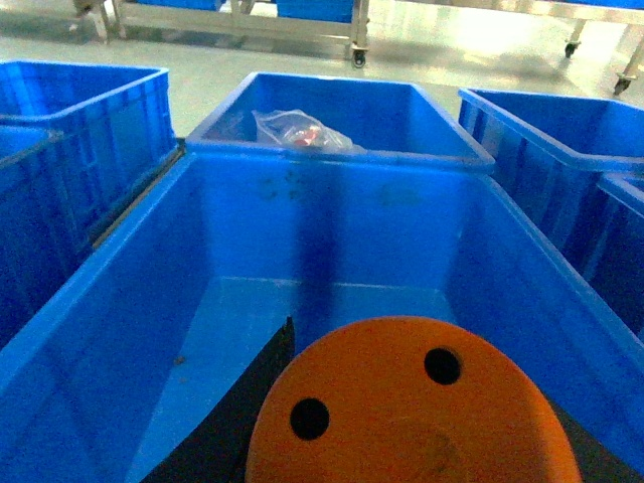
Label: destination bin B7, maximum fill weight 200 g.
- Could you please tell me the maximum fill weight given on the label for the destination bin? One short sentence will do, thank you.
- The maximum fill weight is 200 g.
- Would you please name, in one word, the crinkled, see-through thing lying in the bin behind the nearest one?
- Bag
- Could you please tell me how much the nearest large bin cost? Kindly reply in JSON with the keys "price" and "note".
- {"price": null, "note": "I'm sorry, but the price of the bin can't be told from the photo."}
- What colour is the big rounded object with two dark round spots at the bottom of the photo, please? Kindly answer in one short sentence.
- The rounded object is orange.
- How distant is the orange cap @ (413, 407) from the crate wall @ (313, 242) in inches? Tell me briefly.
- About 16.2 inches apart.
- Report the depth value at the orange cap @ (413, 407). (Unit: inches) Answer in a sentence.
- Its depth is about 2.4 inches.
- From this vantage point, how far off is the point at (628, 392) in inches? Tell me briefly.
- 8.3 inches from the camera.
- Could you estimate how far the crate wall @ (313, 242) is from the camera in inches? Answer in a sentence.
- It's about 18.5 inches away.
